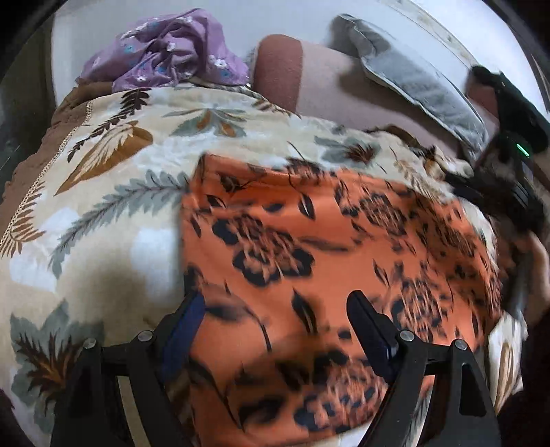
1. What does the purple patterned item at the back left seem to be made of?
Soft fabric
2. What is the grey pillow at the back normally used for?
It's normally used to support the head or body when resting.
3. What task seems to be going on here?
Handling or folding fabric items
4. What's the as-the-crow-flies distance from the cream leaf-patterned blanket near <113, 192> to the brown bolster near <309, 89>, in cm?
44.2 cm.
